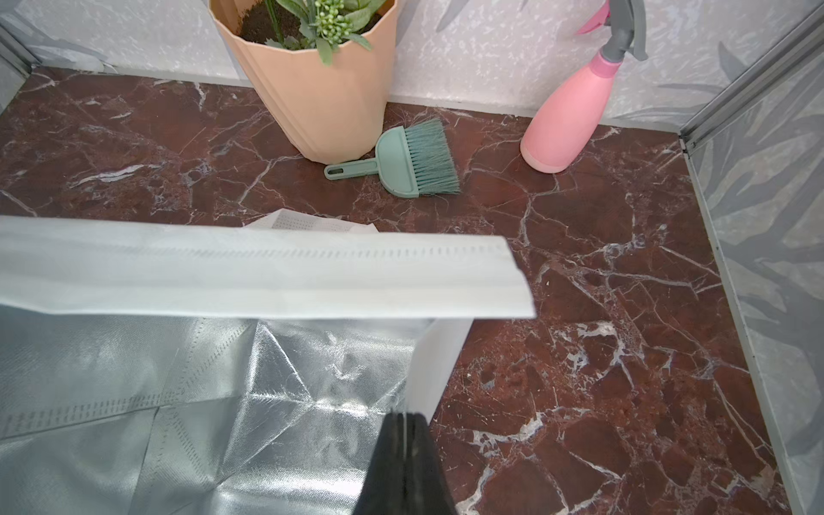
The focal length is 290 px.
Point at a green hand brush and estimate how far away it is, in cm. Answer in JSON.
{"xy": [413, 165], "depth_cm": 44.2}
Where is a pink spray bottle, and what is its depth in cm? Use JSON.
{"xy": [564, 122], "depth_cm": 38.6}
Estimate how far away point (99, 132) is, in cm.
45.3
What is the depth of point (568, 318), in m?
0.38
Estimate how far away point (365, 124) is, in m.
0.39
